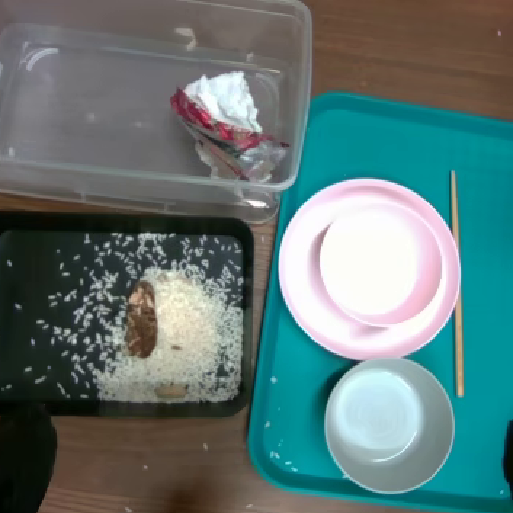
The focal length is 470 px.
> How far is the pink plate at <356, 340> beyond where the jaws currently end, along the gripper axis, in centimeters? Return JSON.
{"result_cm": 31.7}
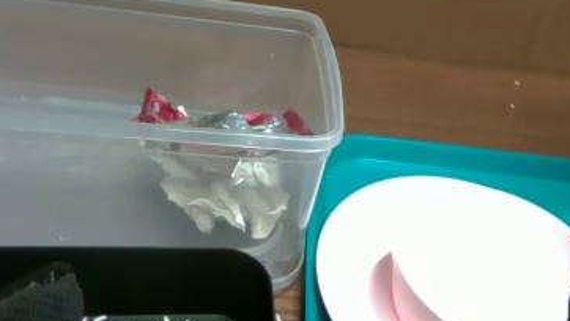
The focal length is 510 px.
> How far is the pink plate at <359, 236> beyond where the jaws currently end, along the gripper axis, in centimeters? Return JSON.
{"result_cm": 17.5}
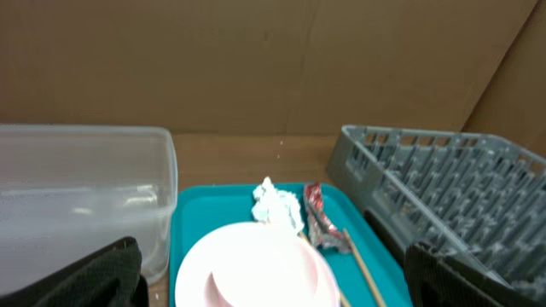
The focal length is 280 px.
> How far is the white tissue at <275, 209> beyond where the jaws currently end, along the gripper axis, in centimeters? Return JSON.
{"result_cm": 27.1}
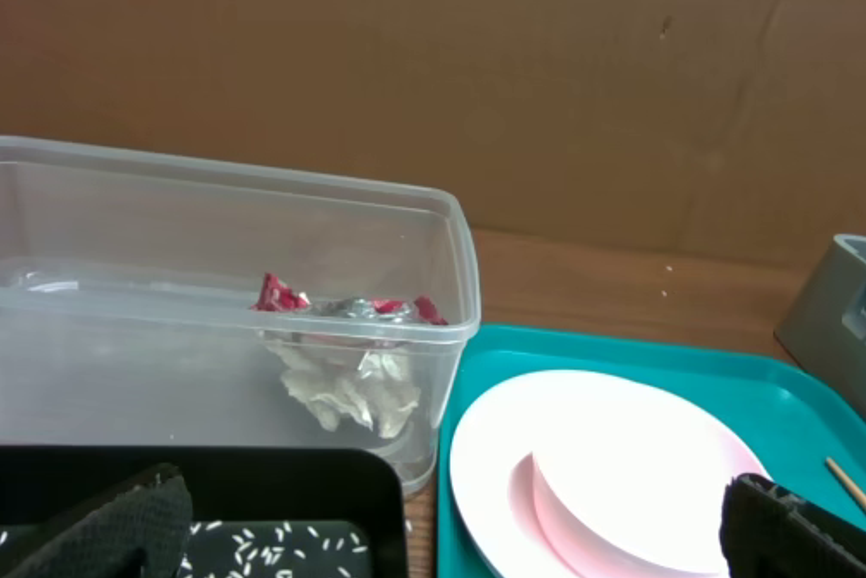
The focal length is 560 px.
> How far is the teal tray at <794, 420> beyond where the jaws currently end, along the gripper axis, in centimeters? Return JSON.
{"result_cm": 25.7}
